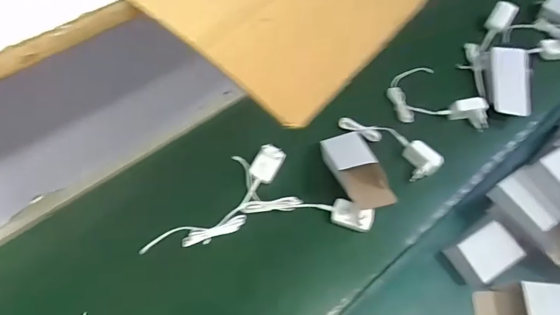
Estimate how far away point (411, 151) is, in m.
0.670
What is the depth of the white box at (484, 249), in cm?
59.6
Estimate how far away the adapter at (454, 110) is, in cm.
76.1
